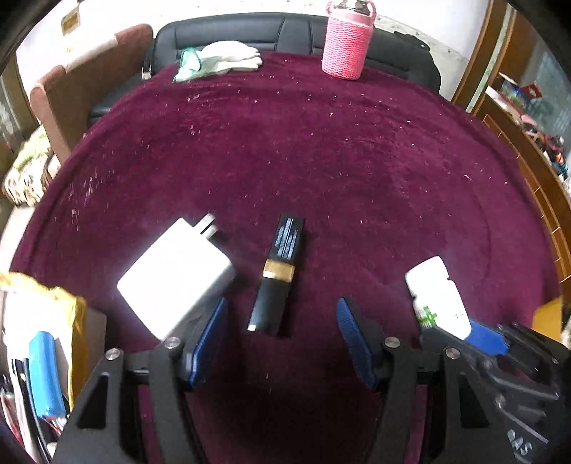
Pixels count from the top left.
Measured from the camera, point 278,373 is 0.107 metres away.
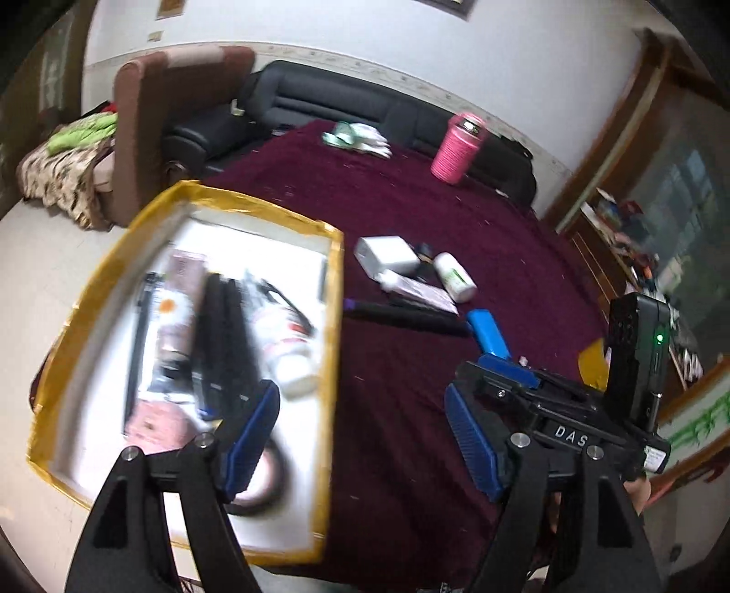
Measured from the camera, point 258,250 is 0.272 metres away.
